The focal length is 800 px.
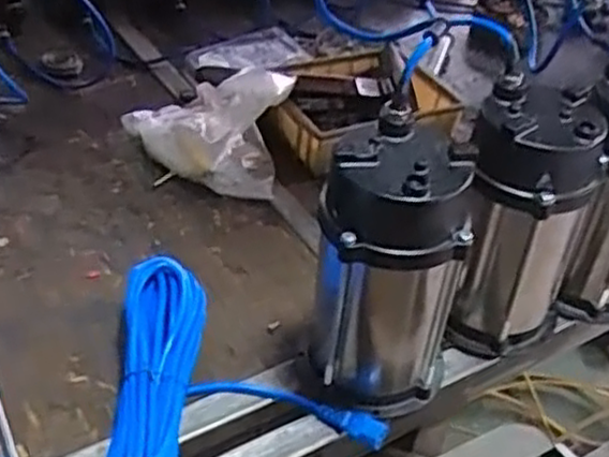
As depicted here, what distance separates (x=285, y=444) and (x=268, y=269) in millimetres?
229

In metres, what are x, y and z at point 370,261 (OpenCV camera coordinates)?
(0.052, 0.026, 0.624)

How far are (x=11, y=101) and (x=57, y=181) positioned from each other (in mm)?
151

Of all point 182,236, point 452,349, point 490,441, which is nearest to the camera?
point 490,441

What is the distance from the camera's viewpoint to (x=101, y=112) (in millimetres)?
1120

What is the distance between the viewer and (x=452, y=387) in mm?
798

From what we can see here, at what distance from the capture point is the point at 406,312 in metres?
0.695

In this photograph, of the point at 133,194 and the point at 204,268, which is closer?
the point at 204,268

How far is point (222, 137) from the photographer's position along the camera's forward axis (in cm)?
93.6

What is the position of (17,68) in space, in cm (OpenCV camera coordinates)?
(-40.8, -22.8, 113.7)

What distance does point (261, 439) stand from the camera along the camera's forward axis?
0.707 m

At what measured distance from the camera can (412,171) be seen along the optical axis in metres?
0.614

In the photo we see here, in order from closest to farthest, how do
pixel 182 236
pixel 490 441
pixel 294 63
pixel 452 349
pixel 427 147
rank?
pixel 427 147 → pixel 490 441 → pixel 452 349 → pixel 182 236 → pixel 294 63

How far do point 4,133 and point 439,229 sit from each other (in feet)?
2.078

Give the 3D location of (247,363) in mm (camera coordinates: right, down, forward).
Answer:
(-56, 131, 779)

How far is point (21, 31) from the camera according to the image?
1.173 metres

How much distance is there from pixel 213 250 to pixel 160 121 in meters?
0.217

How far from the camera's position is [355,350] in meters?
0.715

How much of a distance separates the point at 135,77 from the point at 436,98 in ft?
1.398

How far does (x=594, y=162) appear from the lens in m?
0.695

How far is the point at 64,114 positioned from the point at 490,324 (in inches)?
25.40

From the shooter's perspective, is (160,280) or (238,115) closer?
(160,280)

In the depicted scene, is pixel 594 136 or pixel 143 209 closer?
pixel 594 136
